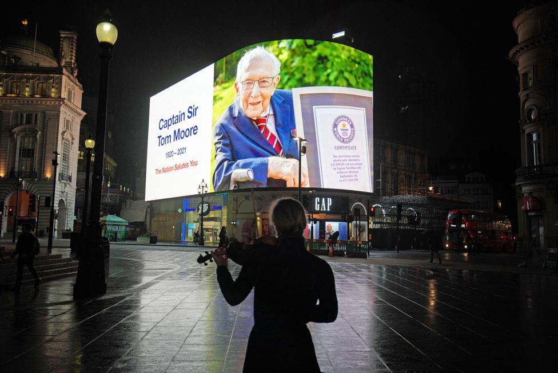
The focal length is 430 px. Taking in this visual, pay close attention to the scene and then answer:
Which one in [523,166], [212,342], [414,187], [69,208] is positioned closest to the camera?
[212,342]

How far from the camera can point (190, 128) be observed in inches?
1905

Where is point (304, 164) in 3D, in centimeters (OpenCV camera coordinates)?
(252, -216, 4219)

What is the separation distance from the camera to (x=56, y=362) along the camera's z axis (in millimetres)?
5098

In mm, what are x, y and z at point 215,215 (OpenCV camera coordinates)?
(-7655, 3464, 51531)

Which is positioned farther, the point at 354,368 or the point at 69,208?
the point at 69,208

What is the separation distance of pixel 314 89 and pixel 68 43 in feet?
136

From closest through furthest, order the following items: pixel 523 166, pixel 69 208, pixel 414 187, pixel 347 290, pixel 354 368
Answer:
1. pixel 354 368
2. pixel 347 290
3. pixel 523 166
4. pixel 69 208
5. pixel 414 187

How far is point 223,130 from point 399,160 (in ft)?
117

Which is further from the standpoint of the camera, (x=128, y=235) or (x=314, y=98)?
(x=128, y=235)

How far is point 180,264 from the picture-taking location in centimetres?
2122

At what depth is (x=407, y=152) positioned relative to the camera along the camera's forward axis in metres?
70.4

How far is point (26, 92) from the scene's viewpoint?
2231 inches

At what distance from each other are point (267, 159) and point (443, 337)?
3562 cm

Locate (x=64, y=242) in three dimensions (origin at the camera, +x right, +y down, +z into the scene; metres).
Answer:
(-20.30, 5.30, 40.22)

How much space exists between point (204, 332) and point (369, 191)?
38.6 meters

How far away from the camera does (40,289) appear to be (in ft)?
36.8

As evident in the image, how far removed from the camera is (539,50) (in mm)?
34844

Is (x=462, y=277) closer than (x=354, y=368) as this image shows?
No

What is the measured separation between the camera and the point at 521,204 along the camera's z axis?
3659cm

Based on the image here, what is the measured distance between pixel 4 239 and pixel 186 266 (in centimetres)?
3199

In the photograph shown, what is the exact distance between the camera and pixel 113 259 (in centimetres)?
2334

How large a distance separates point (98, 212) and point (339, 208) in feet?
120
